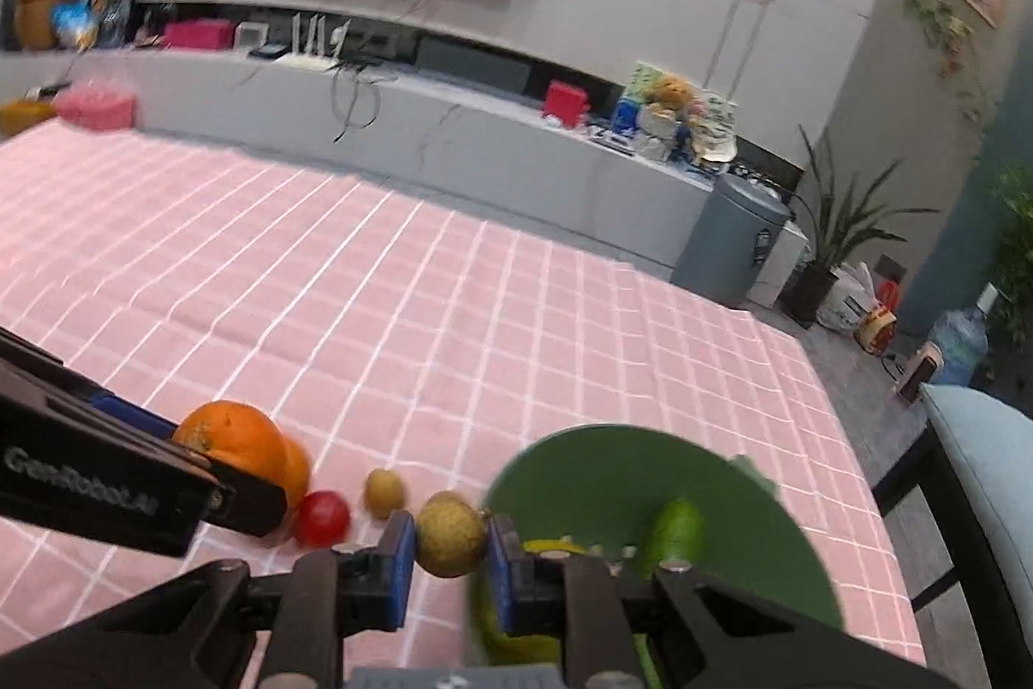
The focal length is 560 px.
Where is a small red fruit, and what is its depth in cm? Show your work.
Position in the image: (322, 517)
Edges: (296, 514), (349, 524)
Size in the image = sqrt((349 - 296)^2 + (524 - 514)^2) = 54 px
Actual size: about 2.6 cm
Distance from the camera = focal length * actual size / size in the image = 560 * 2.6 / 54 = 27.0 cm
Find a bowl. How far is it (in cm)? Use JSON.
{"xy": [594, 483], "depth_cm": 28.1}
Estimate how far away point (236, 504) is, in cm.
13.8
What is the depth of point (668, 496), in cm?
28.6
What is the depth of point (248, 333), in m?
0.38
